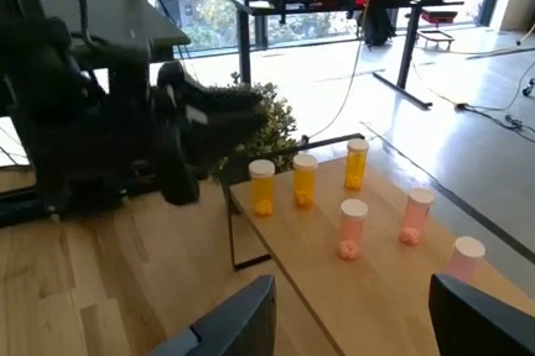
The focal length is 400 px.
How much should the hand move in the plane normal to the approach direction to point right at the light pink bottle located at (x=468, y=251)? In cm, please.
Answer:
Right 11.8 centimetres; down 9.1 centimetres
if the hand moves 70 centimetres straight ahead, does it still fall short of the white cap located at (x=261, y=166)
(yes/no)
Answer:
No
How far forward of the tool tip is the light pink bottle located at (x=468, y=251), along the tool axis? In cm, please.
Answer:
22.2 centimetres
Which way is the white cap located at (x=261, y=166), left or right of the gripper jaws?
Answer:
Left
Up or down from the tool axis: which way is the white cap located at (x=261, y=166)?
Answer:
Down
